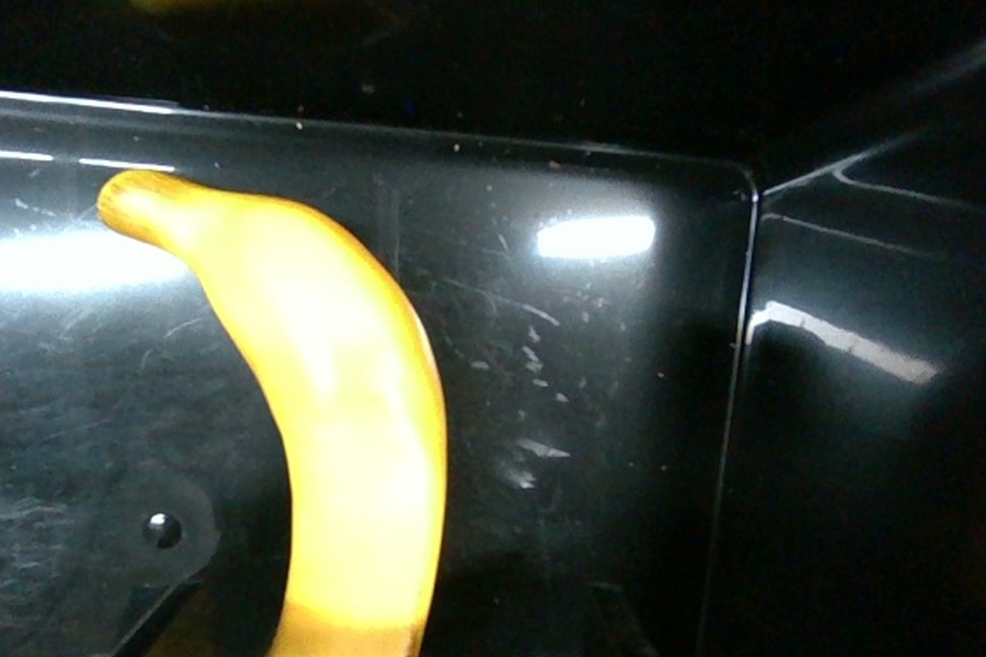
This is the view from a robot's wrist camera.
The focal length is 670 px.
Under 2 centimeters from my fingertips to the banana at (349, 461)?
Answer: No
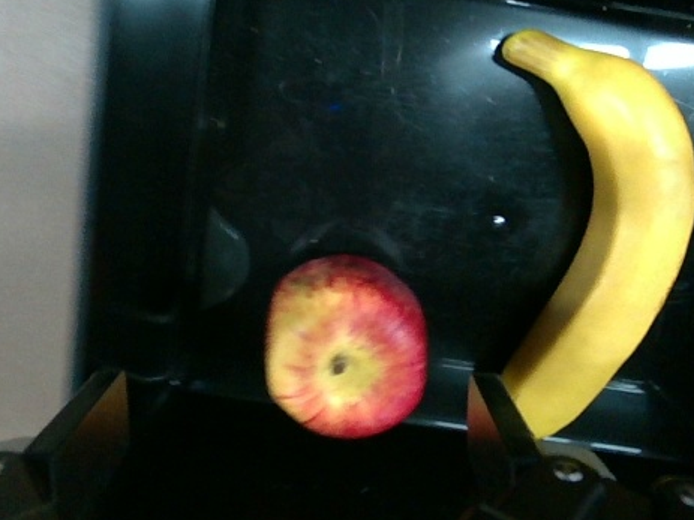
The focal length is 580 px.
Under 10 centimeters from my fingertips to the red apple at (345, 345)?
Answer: Yes
